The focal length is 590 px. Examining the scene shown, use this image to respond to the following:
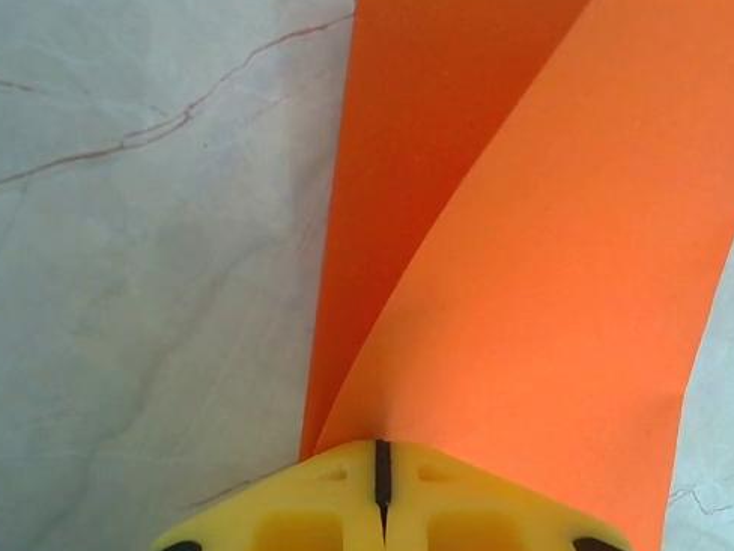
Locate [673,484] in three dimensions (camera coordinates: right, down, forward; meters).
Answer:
(0.078, 0.053, 0.149)

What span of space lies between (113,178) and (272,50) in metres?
0.02

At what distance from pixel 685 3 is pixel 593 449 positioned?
0.292ft

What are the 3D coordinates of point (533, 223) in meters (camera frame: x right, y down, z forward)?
(0.028, -0.009, 0.098)

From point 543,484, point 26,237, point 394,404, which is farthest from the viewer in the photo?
point 543,484

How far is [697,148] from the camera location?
116mm

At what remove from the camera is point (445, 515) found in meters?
0.07

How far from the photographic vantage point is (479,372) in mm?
101

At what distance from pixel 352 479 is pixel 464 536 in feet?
0.05

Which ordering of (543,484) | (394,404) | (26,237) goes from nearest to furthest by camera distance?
(26,237) → (394,404) → (543,484)

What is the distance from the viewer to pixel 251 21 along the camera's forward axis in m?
0.07

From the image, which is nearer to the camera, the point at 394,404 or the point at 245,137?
the point at 245,137

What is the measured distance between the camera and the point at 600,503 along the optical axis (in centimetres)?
13.2

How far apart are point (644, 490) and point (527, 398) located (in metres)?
0.06

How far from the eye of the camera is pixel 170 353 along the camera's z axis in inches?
2.92

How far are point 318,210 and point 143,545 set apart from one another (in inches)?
1.97

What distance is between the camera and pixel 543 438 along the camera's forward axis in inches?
4.52

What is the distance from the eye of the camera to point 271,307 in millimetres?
79

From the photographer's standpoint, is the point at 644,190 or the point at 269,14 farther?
the point at 644,190

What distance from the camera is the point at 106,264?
6.7 centimetres

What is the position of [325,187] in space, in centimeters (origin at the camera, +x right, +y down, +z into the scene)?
(-0.5, -1.2, 7.8)

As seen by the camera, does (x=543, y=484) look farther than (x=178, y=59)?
Yes
